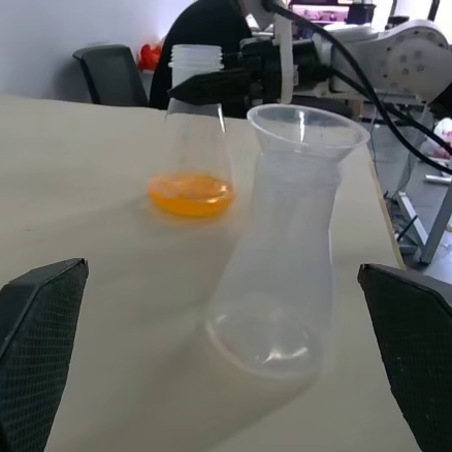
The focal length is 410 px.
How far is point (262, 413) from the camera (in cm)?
22.9
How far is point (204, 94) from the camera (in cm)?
35.2
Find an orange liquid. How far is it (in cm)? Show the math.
Position in the image: (182, 193)
Edges: (149, 195), (233, 195)
Size in pixels = 233 - 149 = 84 px
Actual size ≈ 8.8 cm
Distance from the camera = focal length · actual size / size in pixels = 410 · 8.8 / 84 = 43.0 cm
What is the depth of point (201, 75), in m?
0.345
